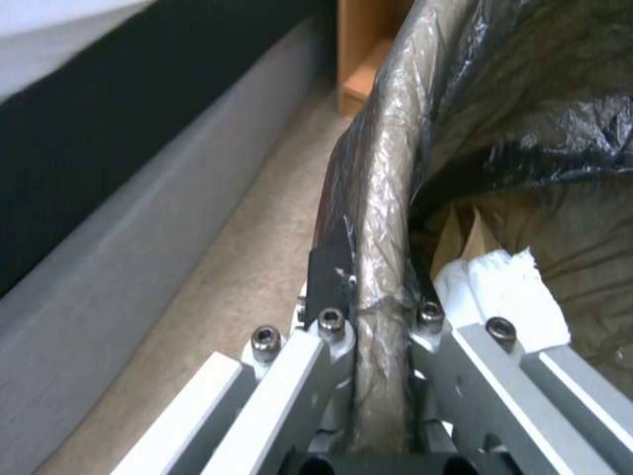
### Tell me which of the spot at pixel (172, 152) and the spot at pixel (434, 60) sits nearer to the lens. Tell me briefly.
Looks like the spot at pixel (434, 60).

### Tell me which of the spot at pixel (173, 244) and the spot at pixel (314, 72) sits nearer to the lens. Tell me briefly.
Looks like the spot at pixel (173, 244).

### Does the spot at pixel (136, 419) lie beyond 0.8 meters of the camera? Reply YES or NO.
NO.

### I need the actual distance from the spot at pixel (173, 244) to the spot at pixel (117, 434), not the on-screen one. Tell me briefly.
Roughly 0.219 meters in a straight line.

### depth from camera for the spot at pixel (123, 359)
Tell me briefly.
0.494 meters or so.

